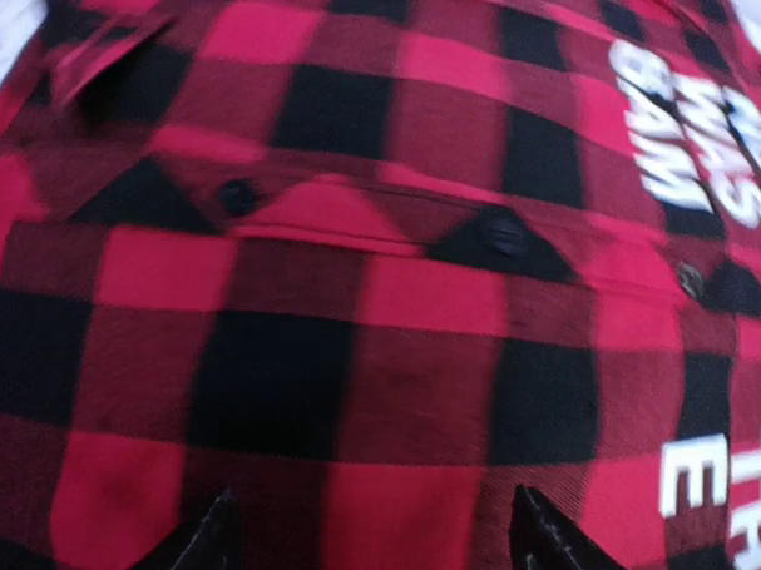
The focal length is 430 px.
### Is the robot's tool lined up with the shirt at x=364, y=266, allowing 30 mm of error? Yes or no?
No.

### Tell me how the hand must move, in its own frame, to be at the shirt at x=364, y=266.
4 mm to the left, 42 mm up and 51 mm forward.

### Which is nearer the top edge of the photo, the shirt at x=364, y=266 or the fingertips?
The shirt at x=364, y=266.

